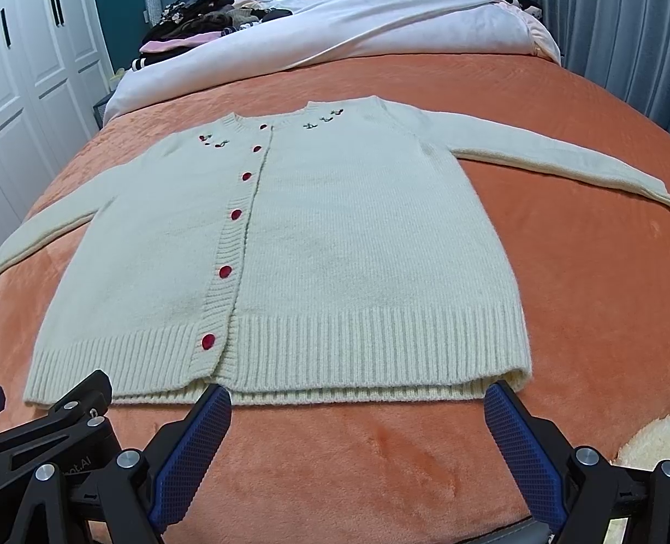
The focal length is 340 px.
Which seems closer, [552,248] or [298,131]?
[552,248]

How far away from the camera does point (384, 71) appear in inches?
29.81

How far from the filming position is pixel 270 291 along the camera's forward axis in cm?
26.6

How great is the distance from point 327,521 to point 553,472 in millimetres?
151

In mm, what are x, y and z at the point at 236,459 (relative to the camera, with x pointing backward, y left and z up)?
(-184, 65, -117)

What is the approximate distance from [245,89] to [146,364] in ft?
2.534

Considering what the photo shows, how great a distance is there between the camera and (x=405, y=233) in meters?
0.294

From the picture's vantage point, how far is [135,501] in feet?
0.169

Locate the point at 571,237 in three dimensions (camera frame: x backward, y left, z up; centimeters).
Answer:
(-28.9, -24.4, 4.1)

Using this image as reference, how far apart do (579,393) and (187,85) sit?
1101 mm

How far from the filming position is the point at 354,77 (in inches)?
28.71

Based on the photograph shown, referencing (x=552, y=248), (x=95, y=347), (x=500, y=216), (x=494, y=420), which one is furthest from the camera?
(x=500, y=216)

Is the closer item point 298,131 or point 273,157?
point 273,157

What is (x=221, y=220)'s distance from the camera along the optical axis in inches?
13.40

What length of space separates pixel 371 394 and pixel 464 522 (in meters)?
0.104

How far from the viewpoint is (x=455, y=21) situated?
928 mm

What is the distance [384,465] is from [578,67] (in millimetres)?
2133

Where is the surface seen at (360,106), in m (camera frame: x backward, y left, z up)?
(-0.522, -0.038, 0.279)

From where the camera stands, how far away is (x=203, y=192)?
1.276ft

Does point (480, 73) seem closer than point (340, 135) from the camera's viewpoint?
No

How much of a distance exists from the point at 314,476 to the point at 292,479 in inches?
0.54

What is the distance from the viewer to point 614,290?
238 millimetres

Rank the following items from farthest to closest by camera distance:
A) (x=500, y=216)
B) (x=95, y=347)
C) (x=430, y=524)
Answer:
(x=500, y=216)
(x=95, y=347)
(x=430, y=524)
